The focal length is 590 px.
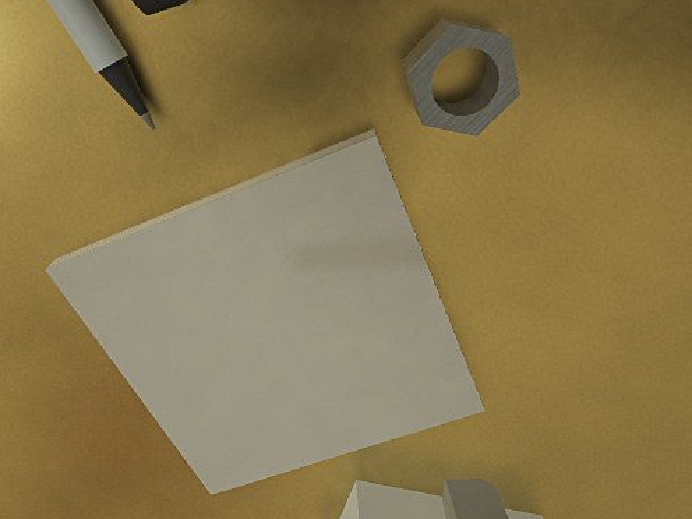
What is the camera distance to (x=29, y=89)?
0.118 meters

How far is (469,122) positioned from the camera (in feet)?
0.378

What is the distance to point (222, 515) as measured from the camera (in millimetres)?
183

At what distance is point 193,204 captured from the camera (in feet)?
0.429

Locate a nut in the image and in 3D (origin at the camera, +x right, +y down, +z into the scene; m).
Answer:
(483, 98), at (0.027, -0.032, 0.117)

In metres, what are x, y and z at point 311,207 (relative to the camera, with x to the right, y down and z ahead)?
(-0.008, -0.011, 0.128)

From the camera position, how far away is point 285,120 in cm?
12.4

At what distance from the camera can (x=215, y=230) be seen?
0.130 meters

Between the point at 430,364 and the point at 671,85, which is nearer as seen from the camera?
the point at 671,85

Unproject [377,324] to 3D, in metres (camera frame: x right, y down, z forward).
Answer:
(0.007, 0.016, 0.144)

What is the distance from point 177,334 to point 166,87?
2.33 inches

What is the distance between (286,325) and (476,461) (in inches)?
2.94

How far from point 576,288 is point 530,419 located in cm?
4.3

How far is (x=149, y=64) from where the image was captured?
0.383ft

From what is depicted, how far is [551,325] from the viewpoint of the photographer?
0.153m

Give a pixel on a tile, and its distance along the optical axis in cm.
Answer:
(278, 318), 14.2 cm

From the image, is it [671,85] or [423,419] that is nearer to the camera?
[671,85]

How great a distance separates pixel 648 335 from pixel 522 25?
87 mm
